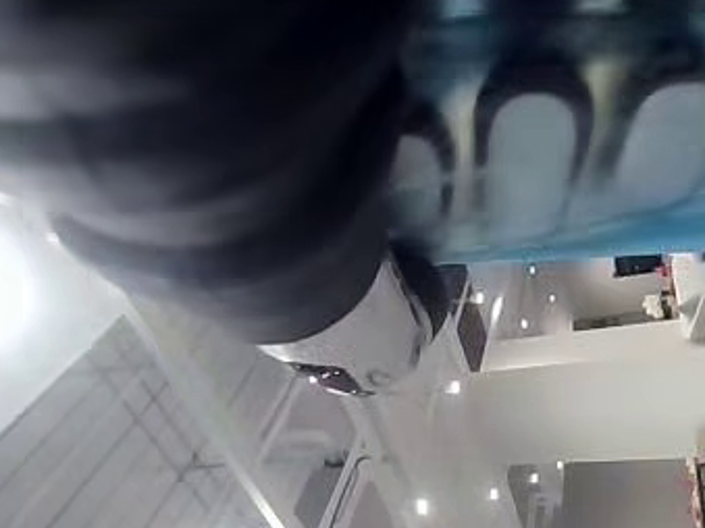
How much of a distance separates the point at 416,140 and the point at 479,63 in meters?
0.012

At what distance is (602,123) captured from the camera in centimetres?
7.9

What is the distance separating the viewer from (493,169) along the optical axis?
8.5 cm

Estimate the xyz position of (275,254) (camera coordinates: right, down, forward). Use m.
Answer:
(-0.008, -0.001, 0.069)

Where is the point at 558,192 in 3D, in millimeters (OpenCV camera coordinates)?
(29, -10, 88)

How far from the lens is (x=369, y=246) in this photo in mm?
77

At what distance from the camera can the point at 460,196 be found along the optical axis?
8.9cm

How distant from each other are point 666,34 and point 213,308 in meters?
0.062

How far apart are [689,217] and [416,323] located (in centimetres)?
4.4

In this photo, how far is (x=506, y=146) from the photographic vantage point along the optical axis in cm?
8.3

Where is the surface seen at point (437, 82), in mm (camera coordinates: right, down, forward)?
(10, -21, 76)

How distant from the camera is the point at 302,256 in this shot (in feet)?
0.232

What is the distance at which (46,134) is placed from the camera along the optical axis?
0.180ft

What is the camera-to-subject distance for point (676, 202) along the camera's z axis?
0.088 meters

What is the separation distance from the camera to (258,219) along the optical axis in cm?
6.4

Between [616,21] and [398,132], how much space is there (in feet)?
0.090

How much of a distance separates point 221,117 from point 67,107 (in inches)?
0.44
